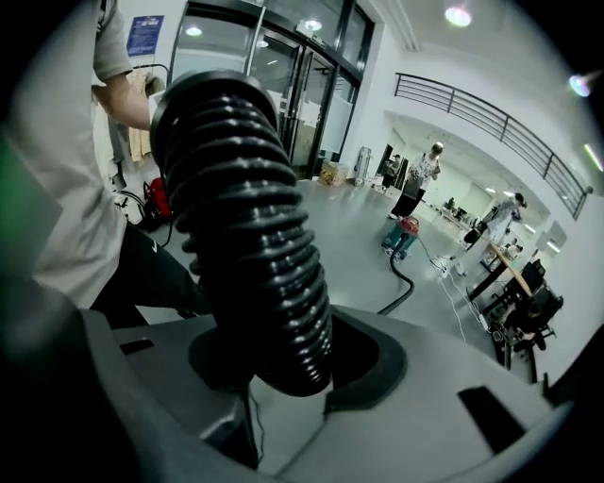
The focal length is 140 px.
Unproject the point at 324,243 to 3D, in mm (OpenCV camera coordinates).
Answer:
(283, 86, 1545)

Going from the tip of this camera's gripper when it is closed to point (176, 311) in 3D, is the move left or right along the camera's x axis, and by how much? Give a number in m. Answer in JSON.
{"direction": "left", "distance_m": 0.781}

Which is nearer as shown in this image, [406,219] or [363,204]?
[406,219]

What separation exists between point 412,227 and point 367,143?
329.9 centimetres

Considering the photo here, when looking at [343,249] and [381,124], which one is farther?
[381,124]

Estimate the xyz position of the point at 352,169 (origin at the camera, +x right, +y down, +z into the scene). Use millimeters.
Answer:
(1547, -1900, 3734)

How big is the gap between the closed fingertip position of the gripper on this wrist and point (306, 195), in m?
2.526

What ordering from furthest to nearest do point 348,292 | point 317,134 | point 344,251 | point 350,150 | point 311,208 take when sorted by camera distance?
1. point 350,150
2. point 317,134
3. point 311,208
4. point 344,251
5. point 348,292

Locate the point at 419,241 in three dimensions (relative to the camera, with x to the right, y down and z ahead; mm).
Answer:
(2157, 108, 2107)

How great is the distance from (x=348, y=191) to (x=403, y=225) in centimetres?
207.2

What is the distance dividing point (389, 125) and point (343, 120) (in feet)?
7.745

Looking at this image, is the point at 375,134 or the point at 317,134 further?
the point at 375,134

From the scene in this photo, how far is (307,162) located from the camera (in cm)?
296.5

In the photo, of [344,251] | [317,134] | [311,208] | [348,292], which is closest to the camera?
[348,292]

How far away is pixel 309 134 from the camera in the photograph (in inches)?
98.79

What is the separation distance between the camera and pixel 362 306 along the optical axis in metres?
1.019

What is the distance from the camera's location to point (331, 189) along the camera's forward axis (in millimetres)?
3121

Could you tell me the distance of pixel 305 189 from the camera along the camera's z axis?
108.16 inches

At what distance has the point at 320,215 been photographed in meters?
2.025

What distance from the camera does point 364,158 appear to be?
3.616m

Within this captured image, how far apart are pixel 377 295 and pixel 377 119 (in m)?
4.491

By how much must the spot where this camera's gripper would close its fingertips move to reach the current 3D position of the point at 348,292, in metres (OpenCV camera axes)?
(0.424, 0.418, 0.996)

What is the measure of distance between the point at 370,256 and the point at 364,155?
3.407 meters

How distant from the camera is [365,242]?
1719 mm

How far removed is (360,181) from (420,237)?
2391mm

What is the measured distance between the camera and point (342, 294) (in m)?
1.079

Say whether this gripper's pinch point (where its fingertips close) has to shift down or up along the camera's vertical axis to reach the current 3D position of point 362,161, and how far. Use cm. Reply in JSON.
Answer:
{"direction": "up", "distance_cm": 217.3}
